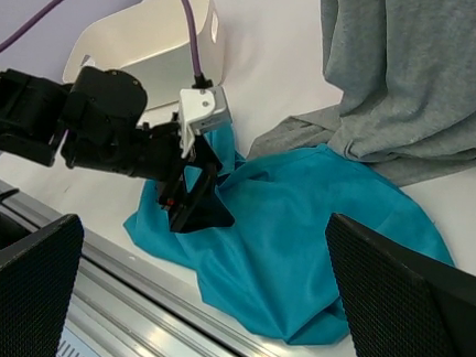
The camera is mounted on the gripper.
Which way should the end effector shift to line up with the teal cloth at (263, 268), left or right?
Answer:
Right
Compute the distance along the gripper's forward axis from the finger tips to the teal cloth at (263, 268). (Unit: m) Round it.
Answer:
Around 0.14 meters
